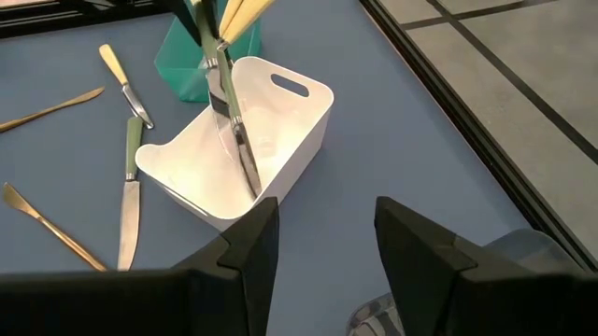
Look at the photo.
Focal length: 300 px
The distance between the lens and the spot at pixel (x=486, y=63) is 177.6 cm.
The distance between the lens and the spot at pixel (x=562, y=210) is 124.8 cm.
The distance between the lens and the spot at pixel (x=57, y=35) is 56.1 cm.
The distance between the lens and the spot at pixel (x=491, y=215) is 35.0 cm.
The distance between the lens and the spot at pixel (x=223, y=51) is 32.8 cm.
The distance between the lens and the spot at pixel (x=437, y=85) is 45.4 cm.
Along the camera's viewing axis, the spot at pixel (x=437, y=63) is 177.0 cm out.
